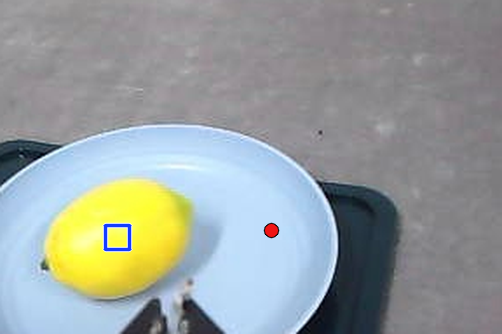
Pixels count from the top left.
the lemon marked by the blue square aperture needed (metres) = 0.070
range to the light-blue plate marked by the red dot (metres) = 0.433
